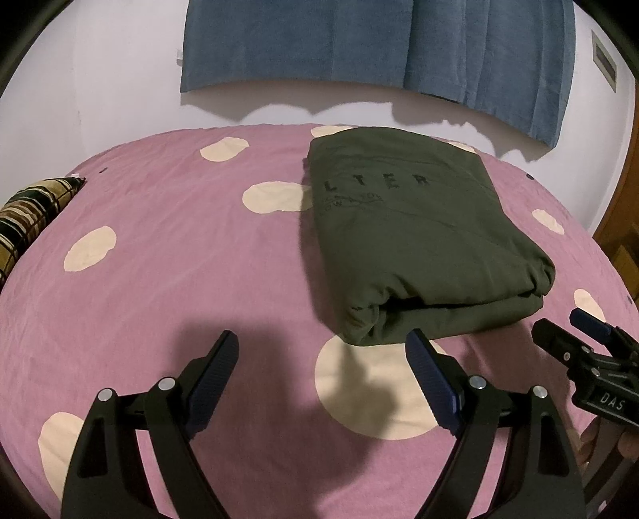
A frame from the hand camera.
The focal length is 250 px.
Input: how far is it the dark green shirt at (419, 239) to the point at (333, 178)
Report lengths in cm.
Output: ~10.3 centimeters.
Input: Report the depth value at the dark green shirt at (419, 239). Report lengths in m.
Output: ~0.164 meters.
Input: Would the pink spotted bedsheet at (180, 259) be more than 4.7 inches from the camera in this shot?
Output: Yes.
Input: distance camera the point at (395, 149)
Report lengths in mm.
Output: ~248 millimeters.
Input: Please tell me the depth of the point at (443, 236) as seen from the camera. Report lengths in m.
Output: ~0.168 meters.
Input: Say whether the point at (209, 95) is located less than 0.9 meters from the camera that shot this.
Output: Yes.
